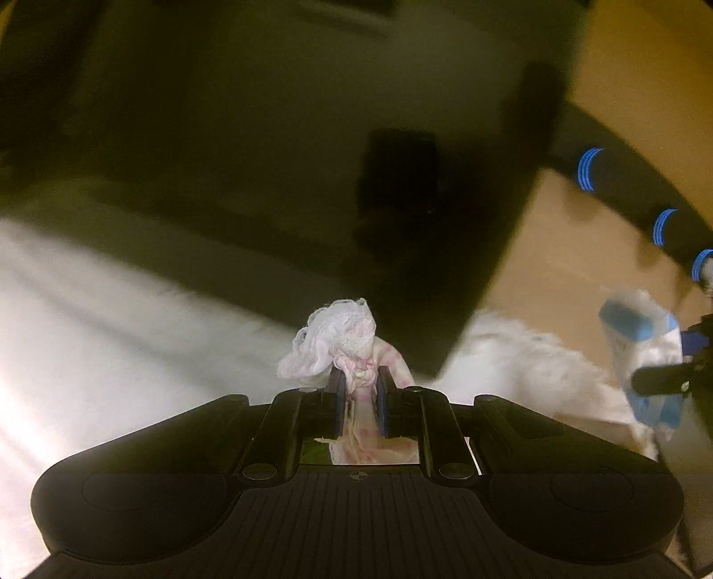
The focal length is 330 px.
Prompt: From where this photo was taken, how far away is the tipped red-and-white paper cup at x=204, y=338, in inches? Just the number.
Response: not in this picture

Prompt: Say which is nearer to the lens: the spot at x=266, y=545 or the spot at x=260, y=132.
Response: spot at x=266, y=545

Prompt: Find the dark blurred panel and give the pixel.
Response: x=312, y=156

